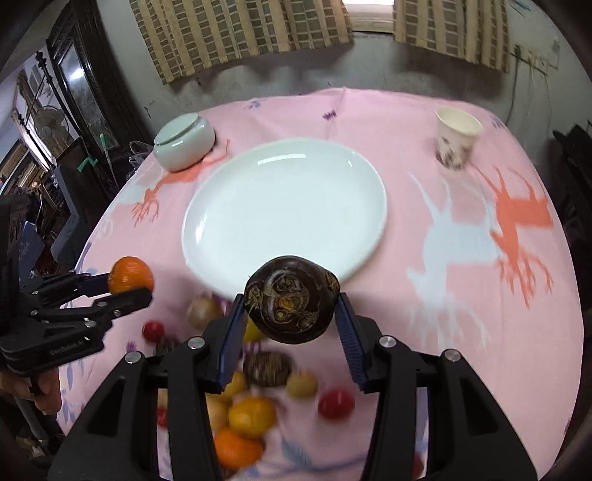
The spot at (255,64) and the spot at (296,191): which of them is farther from the lens?
(A) the spot at (255,64) (B) the spot at (296,191)
Answer:
A
Can you tell how far the spot at (270,156) is from the camera?
(A) 0.180 metres (B) 0.630 metres (C) 1.178 metres (D) 0.337 metres
Answer:
D
At what distance from the camera does the spot at (211,244) appear?
(A) 0.281 metres (B) 0.658 metres (C) 0.429 metres
Answer:
A
Which one is less deep in the scene, the spot at (326,205) or the spot at (260,404)?
(A) the spot at (326,205) (B) the spot at (260,404)
Answer:
B
